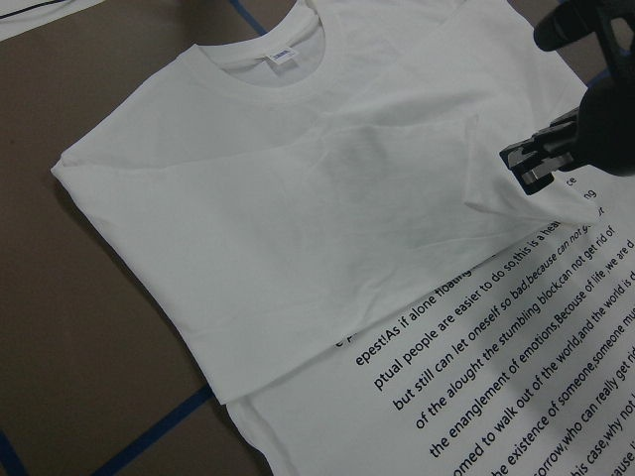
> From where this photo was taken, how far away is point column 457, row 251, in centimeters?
Around 43.1 centimeters
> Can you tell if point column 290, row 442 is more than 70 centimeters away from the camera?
No
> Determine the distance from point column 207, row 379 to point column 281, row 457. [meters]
Around 0.079 meters
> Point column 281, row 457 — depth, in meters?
Around 0.337 meters
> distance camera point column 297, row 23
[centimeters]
Around 53.0 centimeters
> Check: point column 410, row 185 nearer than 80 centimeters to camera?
Yes
